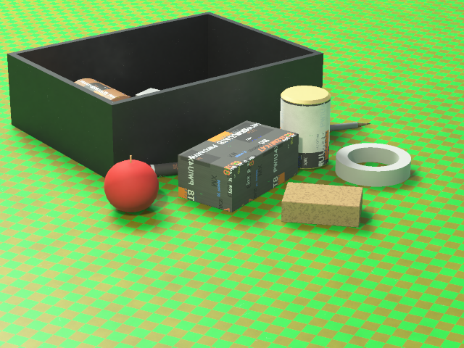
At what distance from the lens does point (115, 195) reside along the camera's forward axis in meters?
1.766

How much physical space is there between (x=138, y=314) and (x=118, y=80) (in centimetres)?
74.5

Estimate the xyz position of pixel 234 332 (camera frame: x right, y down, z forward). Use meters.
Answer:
(0.003, 0.181, 1.496)

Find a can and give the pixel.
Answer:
(307, 122)

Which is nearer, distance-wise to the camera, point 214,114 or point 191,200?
point 191,200

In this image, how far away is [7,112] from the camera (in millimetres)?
2160

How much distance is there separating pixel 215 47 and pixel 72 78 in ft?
0.914

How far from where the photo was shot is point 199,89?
1.936m

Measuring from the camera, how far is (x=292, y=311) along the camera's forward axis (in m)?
1.543

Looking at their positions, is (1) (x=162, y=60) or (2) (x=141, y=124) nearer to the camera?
(2) (x=141, y=124)

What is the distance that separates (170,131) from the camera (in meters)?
1.927

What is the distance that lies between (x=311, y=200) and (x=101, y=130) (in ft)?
1.093

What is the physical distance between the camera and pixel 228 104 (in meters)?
1.982

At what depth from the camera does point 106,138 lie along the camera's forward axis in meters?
1.877

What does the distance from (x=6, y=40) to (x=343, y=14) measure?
0.694 meters

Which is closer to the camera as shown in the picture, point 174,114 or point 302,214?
point 302,214

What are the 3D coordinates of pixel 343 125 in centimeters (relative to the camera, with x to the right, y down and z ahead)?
(17.8, -7.7, 209.0)

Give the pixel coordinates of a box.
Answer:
[238,165]

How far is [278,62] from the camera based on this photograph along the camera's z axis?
202.7 centimetres
